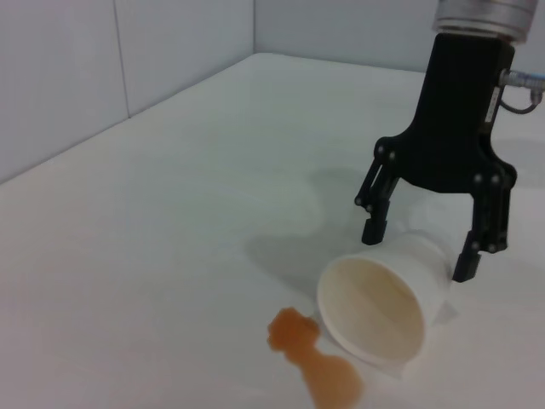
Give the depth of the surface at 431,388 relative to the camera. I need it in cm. 31.5 cm.
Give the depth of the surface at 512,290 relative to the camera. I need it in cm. 39.8 cm.
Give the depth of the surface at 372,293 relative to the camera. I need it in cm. 34.7 cm.
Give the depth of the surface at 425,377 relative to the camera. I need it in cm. 32.2 cm.
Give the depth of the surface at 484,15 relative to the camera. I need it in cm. 30.0 cm.
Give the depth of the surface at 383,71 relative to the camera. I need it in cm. 91.0 cm.
